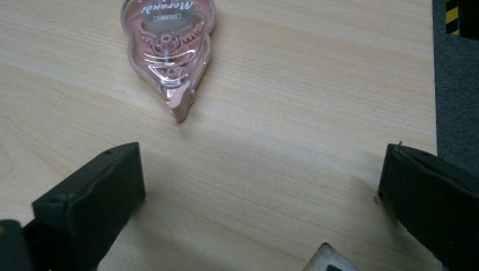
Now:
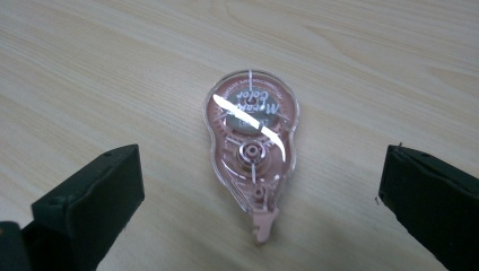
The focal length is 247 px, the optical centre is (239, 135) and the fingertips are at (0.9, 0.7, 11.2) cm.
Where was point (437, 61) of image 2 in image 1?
out of view
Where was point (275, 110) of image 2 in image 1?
[188, 6]
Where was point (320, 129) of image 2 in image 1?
[240, 30]
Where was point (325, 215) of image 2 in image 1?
[244, 94]
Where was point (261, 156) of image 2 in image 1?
[174, 42]
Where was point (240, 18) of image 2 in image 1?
out of view
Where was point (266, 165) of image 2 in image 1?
[181, 53]
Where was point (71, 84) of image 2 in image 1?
out of view
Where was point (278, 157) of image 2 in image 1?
[194, 47]
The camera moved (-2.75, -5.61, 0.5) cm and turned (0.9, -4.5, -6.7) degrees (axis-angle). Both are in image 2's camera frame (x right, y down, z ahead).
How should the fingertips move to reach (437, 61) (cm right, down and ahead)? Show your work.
Match in image 1: out of view, so can't triangulate
Depth: about 16.6 cm
Right of the camera: about 13.5 cm
Down from the camera: about -5.0 cm
Offset = (right, down, depth) - fingertips = (13.5, -5.0, 16.6) - (0.9, 0.7, 11.2) = (12.6, -5.7, 5.4) cm
Between the fingers? no
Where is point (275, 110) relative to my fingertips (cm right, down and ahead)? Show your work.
Match in image 1: (188, 6)
Lens distortion: small
Corrected for the turn = (188, 6) rotated by (-0.9, 4.5, 6.7) degrees = (223, 8)
Parallax in y = 8 - 110 = -102 px
Pixels from centre = 8 - 135 = -127 px
Depth = (focal length * move down - pixels from centre * move ahead) / parallax = (247 * (-5.61) - (-127) * 0.5) / (-102) = (-1385.67 - (-63.5)) / (-102) = -1322.17 / (-102) = 13.0 cm
Right of the camera = (x - centre x) * depth / focal length = (275 - 239) * 13.0 / 247 = 1.9 cm
Down from the camera = (y - centre y) * depth / focal length = (110 - 135) * 13.0 / 247 = -1.3 cm
Offset = (right, down, depth) - fingertips = (1.9, -1.3, 13.0) - (0.9, 0.7, 11.2) = (1.0, -2.0, 1.8) cm
Between the fingers? no
